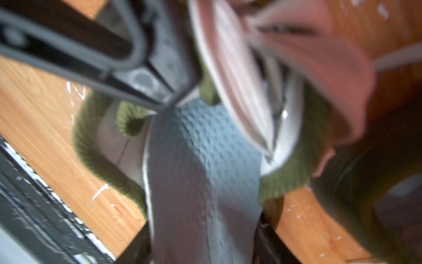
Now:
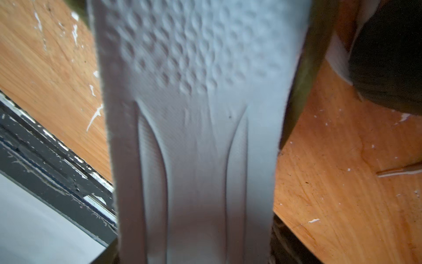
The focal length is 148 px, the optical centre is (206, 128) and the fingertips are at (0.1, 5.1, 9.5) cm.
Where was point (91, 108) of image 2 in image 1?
[100, 183]
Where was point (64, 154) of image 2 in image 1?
[66, 215]
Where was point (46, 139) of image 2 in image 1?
[52, 200]
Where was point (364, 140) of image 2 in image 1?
[331, 232]
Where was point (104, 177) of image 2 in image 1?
[99, 239]
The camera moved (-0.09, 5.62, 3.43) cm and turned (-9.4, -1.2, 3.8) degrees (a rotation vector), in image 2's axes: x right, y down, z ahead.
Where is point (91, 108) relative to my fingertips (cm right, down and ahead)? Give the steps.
Same point in image 1: (100, 183)
Lens distortion: small, but non-square pixels can throw off triangulation
Depth: about 14.9 cm
Right of the camera = (x - centre x) * depth / focal length = (91 - 206) * 14.9 / 148 = -11.6 cm
Down from the camera = (y - centre y) * depth / focal length = (108 - 128) * 14.9 / 148 = -2.0 cm
From the fingertips = (right, down, depth) - fingertips = (-11.6, -2.0, 14.9) - (0.1, 5.1, 9.5) = (-11.7, -7.1, 5.4) cm
Between the fingers? no
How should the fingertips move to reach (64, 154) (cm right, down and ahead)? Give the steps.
Same point in image 1: (66, 215)
Lens distortion: small, but non-square pixels can throw off triangulation
Depth: about 18.4 cm
Right of the camera: about -17.6 cm
Down from the camera: about 3.0 cm
From the fingertips = (right, down, depth) - fingertips = (-17.6, 3.0, 18.4) - (0.1, 5.1, 9.5) = (-17.7, -2.1, 8.9) cm
Between the fingers? no
